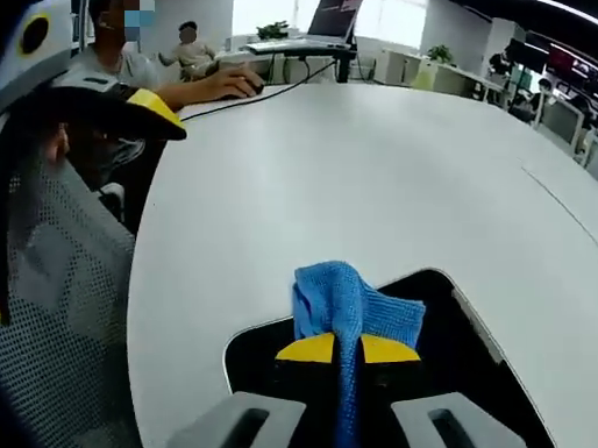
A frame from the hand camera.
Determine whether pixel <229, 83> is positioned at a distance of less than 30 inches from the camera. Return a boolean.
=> True
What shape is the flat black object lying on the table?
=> It looks like a rectangle with rounded corners.
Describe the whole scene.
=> A gripper with yellow tips is holding a blue cloth above a black object on a large white table in an office. A person on the left has a hand on the far part of the table, near a laptop on a stand. More people, desks, plants and bright windows can be seen in the background.
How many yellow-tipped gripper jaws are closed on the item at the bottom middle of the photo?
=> Two yellow-tipped jaws are closed on it.
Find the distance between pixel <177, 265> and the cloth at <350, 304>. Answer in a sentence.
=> I'd say 5.1 inches.
